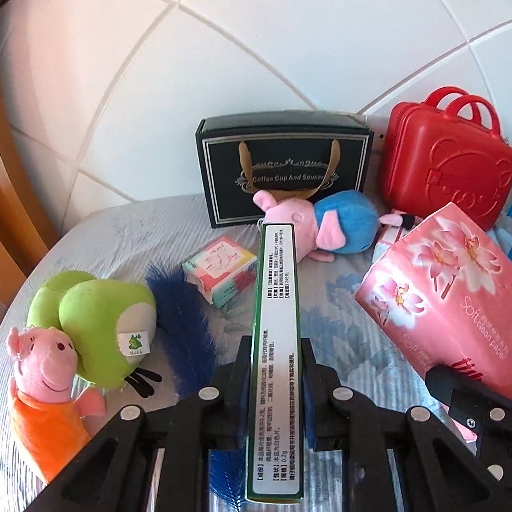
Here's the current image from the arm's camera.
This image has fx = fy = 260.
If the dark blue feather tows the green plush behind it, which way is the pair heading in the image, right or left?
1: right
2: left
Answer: 1
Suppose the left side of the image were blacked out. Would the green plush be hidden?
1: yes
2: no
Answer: 1
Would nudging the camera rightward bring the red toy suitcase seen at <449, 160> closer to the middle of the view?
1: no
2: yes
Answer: 2
